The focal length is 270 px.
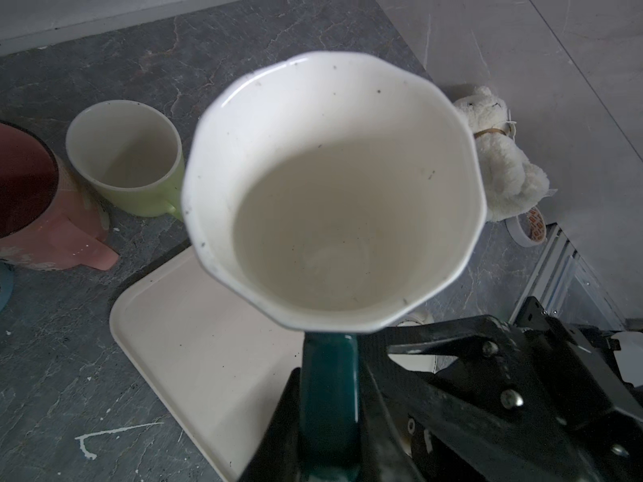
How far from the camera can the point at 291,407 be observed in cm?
7.8

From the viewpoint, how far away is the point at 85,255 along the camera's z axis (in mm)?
210

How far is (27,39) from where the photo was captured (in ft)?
1.066

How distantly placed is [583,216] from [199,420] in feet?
2.567

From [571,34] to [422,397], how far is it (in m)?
0.637

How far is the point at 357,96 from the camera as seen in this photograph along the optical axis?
8.4 cm

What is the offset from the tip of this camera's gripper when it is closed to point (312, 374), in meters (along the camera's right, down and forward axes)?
(-0.006, -0.014, -0.024)

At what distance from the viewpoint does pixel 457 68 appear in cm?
58.2

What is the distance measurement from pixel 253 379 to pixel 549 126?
2.233 feet

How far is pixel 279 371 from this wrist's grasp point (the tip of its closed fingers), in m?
0.262

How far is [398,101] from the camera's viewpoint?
0.081 m

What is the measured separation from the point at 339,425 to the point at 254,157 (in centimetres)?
7.7

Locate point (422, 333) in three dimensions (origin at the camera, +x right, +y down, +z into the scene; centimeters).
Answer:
(4.5, 3.8, 12.0)

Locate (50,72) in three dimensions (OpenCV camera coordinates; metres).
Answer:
(-0.318, -0.186, 0.321)

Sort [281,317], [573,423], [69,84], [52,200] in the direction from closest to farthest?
[281,317] → [573,423] → [52,200] → [69,84]

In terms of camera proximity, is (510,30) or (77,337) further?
(510,30)

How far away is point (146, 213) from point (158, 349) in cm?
13.6

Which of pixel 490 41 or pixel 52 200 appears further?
pixel 490 41

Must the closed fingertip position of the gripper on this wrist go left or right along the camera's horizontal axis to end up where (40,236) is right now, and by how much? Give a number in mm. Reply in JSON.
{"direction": "left", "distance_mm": 207}

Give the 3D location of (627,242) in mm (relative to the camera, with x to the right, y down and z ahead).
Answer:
(633, 3, 536)

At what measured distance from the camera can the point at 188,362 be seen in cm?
30.4

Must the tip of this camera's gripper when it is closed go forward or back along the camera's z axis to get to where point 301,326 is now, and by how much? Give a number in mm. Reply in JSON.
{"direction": "back", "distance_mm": 40}

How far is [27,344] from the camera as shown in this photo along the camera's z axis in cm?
26.6

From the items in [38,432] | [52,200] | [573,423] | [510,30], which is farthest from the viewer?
[510,30]

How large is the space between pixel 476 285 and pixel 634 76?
0.399 metres

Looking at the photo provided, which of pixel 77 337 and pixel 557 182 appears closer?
pixel 77 337

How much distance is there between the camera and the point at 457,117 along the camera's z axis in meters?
0.073
